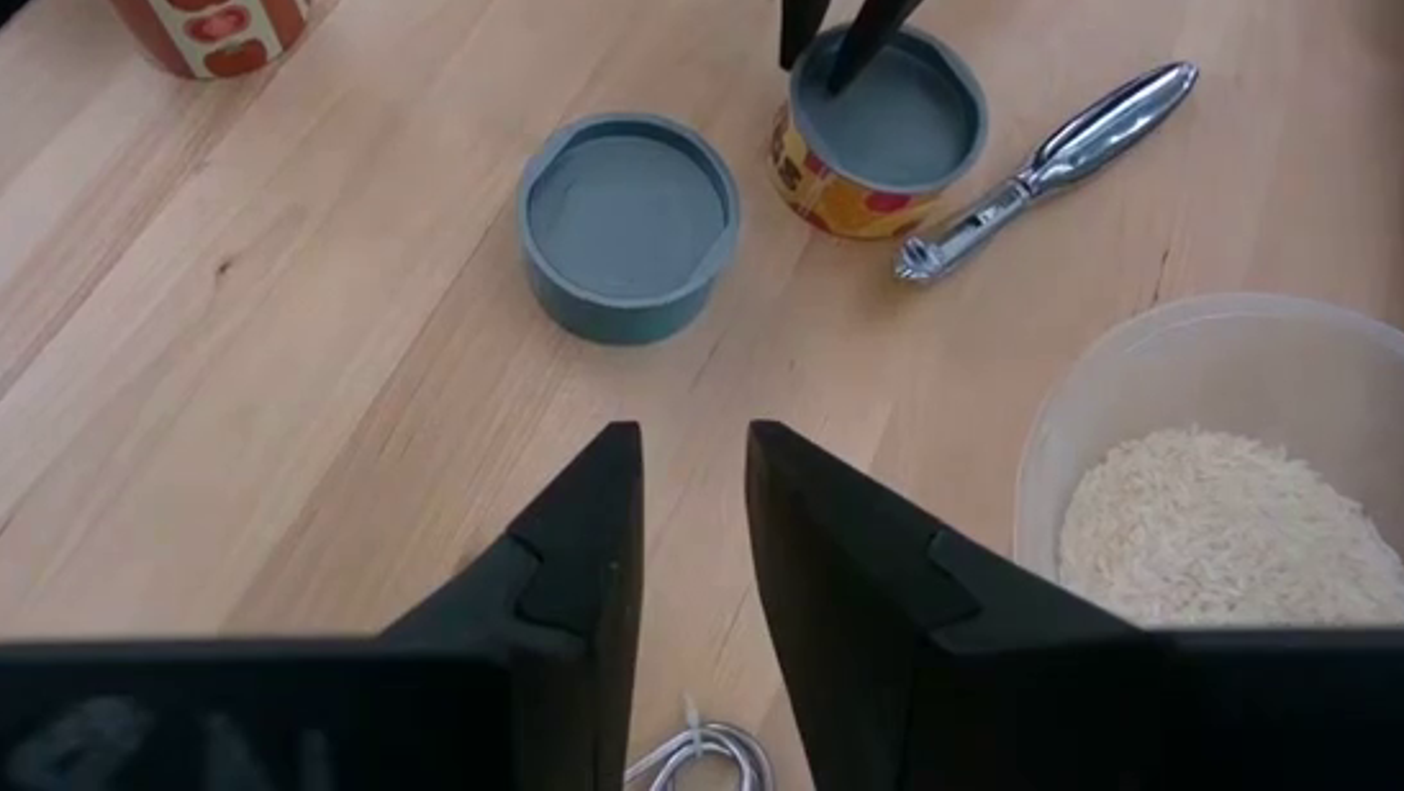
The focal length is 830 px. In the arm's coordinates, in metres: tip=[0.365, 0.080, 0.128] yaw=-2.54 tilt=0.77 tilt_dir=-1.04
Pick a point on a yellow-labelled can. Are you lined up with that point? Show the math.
Yellow-labelled can: at (884, 124)
Going straight down, the gripper lands at: (626, 586)
Offset right in the image ≈ 0.080 m
Offset up in the image ≈ 0.137 m
Image right, in the arm's axes = (cos(yaw), sin(yaw)) = (cos(-2.54), sin(-2.54)) = (-0.824, -0.566)
Image up, in the arm's axes = (-sin(yaw), cos(yaw)) = (0.566, -0.824)
Move = offset right × image right + offset up × image up = 0.080 × (-0.824, -0.566) + 0.137 × (0.566, -0.824) = (0.012, -0.158) m
Goal = tip + move = (0.365, 0.080) + (0.012, -0.158) = (0.377, -0.078) m
Distance to move = √(0.012² + (-0.158)²) = 0.158 m
Lined up (within 0.02 m)? 0.158 ≥ 0.02, so no
